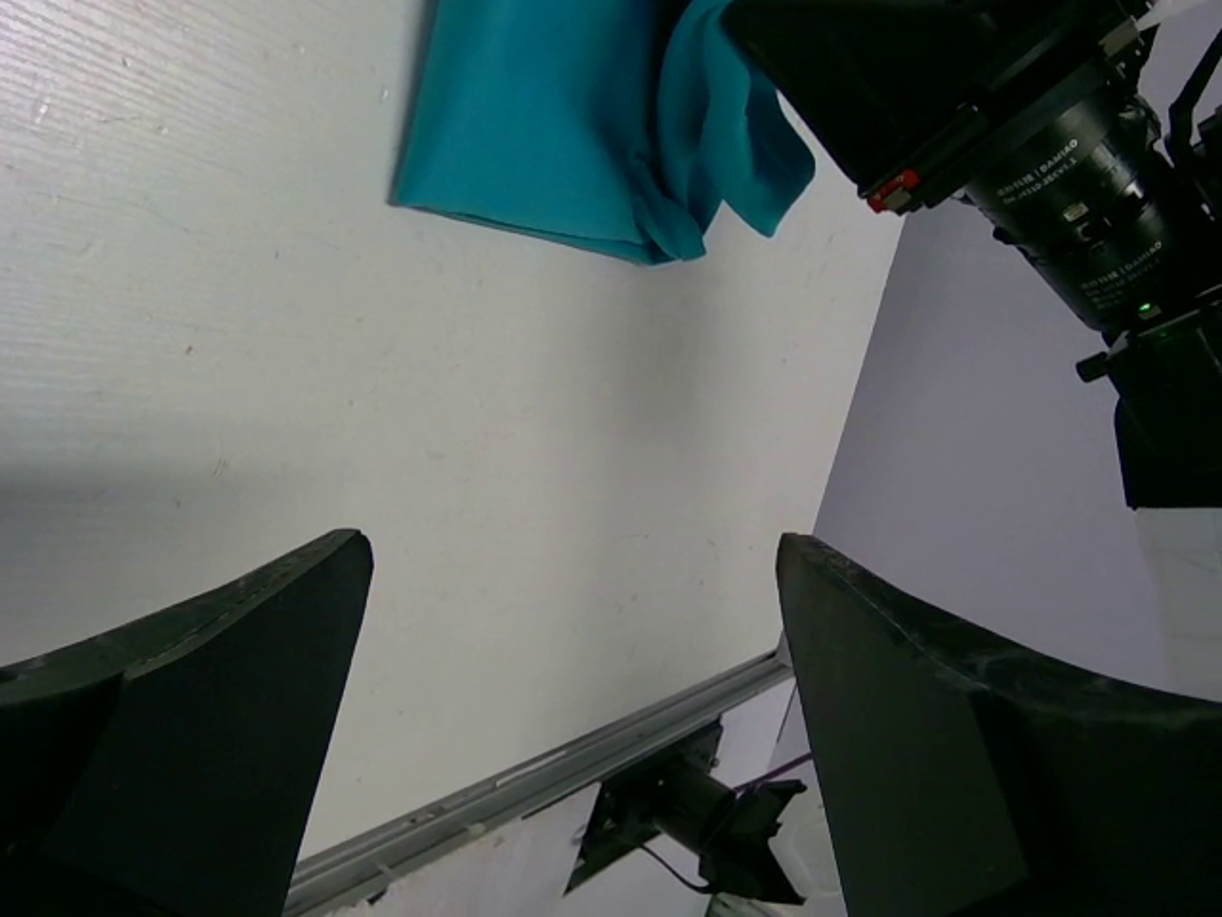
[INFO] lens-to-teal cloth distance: 33 cm
